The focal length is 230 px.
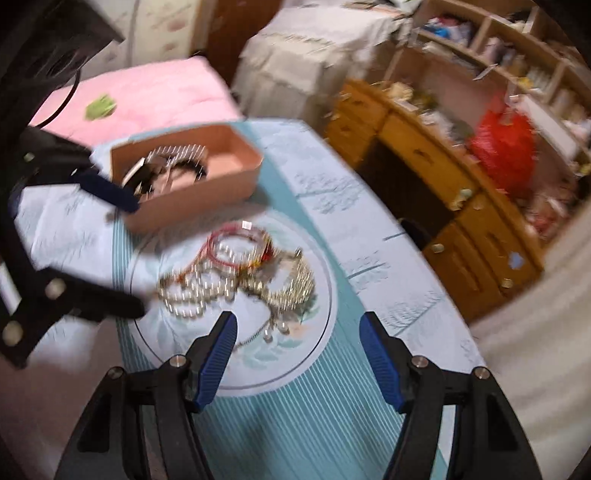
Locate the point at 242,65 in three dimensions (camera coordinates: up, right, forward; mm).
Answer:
(1727, -515, 1753)

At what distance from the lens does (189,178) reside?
0.271 metres

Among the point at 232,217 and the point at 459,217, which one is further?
the point at 459,217

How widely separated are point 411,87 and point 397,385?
1513 mm

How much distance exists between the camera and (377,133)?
90.9cm

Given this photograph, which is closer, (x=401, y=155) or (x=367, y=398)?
(x=367, y=398)

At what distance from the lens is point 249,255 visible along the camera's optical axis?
0.738ft

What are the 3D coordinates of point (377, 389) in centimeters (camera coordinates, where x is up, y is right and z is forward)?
(-13.5, 7.5, 16.9)

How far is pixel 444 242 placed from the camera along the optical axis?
0.719 meters

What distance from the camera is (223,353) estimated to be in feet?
0.297

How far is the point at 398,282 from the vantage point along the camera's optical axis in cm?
25.8

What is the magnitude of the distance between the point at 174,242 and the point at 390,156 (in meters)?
1.083

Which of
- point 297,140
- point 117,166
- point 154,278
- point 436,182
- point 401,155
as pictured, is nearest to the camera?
point 154,278

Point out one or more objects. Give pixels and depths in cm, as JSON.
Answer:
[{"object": "pink blanket", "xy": [138, 96], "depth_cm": 70.6}]

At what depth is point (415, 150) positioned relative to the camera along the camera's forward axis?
760 mm

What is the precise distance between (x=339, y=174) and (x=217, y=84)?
0.971 metres

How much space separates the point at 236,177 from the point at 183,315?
149 millimetres

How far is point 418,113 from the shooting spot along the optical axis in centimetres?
81.6
